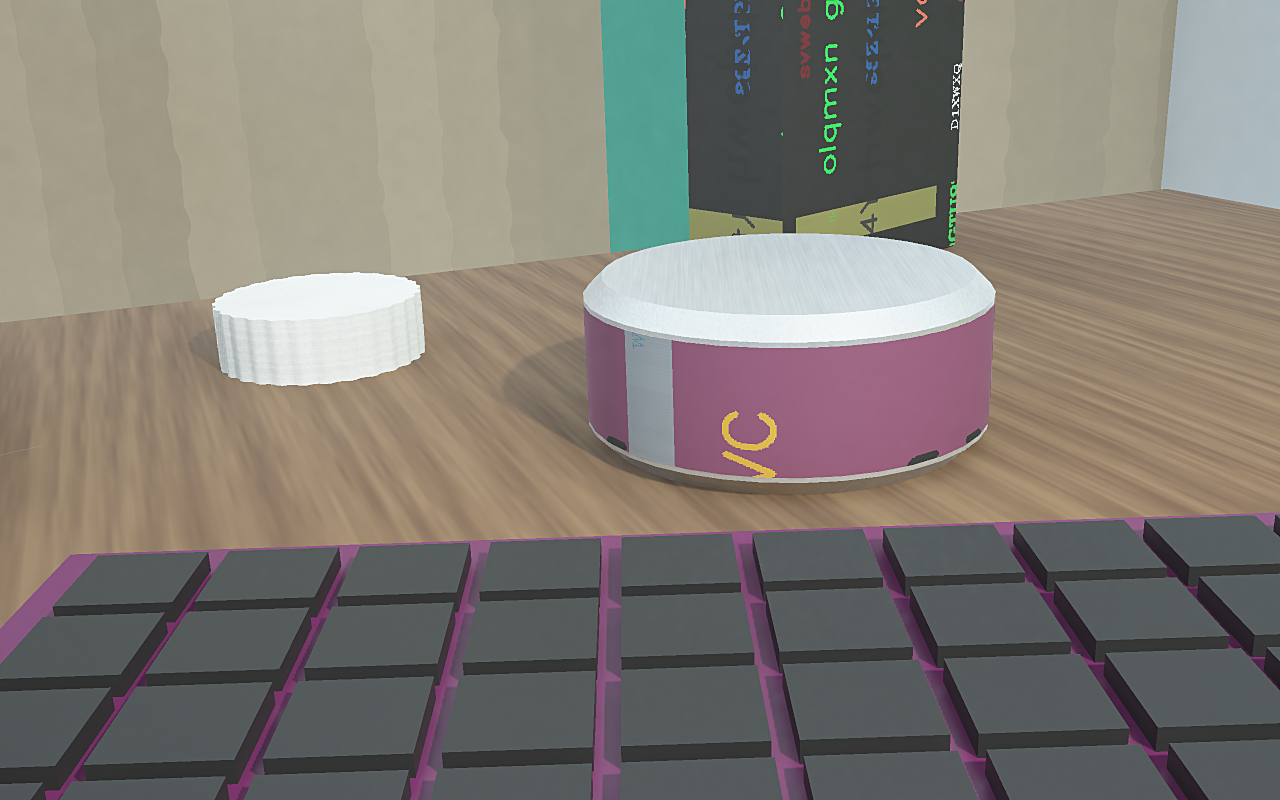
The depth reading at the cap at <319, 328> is 32.2cm.
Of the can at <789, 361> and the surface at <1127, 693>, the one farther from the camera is the can at <789, 361>.
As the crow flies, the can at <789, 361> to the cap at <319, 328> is 13.7cm.
